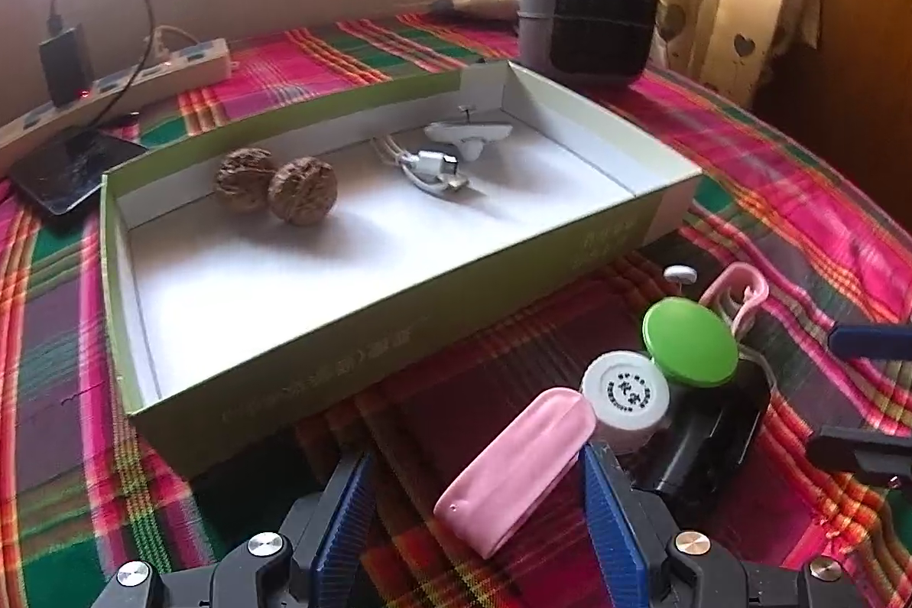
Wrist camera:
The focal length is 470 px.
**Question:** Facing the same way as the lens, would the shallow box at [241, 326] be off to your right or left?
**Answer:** left

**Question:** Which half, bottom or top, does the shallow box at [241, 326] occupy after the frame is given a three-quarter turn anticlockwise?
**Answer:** top

